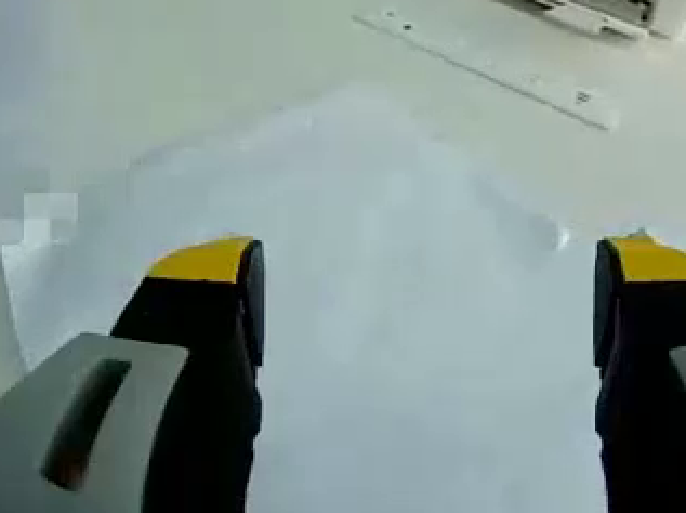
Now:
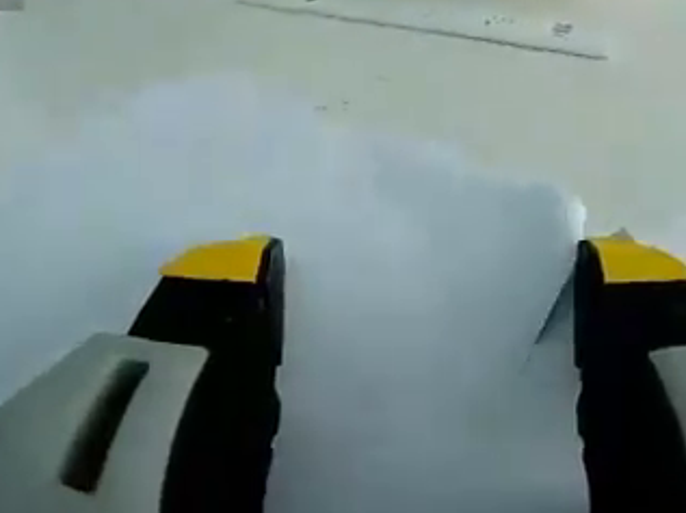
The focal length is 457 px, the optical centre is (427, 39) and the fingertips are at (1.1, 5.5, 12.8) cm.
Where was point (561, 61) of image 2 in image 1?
[577, 125]
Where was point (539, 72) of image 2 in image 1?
[558, 131]
